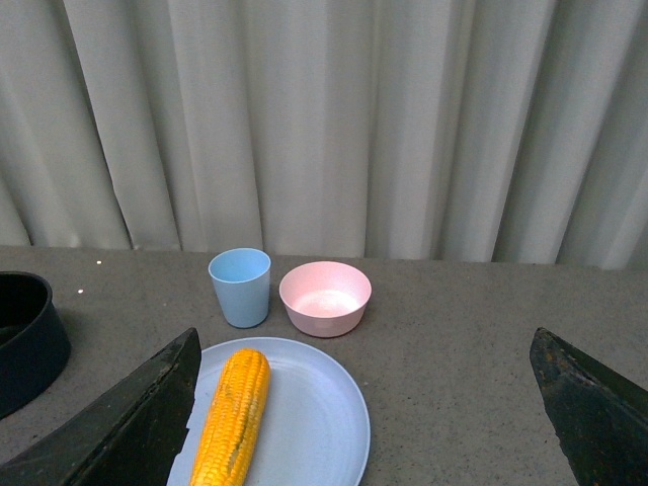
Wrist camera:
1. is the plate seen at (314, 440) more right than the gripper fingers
Nope
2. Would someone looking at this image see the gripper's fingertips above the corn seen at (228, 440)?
Yep.
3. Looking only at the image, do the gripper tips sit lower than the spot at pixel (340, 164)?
Yep.
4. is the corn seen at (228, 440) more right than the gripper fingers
Nope
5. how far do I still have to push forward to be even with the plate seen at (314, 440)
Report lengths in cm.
16.4 centimeters in the pointing direction.
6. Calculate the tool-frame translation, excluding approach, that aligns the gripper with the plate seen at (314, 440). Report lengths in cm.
The gripper should go 1.8 centimeters to the left and 28.2 centimeters down.
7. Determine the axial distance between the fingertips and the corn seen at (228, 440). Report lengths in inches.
About 5.3 inches, forward only.
